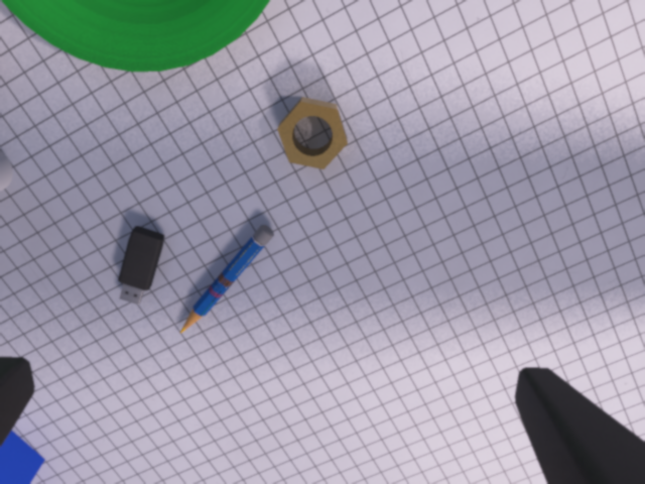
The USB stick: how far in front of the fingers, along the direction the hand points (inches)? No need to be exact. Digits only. 8
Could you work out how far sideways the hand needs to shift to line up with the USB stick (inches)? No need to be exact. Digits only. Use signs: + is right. -4
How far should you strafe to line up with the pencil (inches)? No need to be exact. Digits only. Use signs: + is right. -2
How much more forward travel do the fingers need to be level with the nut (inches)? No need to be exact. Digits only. 8
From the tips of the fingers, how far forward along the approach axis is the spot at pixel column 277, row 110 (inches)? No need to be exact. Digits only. 8
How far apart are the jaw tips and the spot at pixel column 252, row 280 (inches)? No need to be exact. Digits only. 9
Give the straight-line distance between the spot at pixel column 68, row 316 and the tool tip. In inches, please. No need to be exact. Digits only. 11
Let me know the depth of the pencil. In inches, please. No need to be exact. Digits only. 14
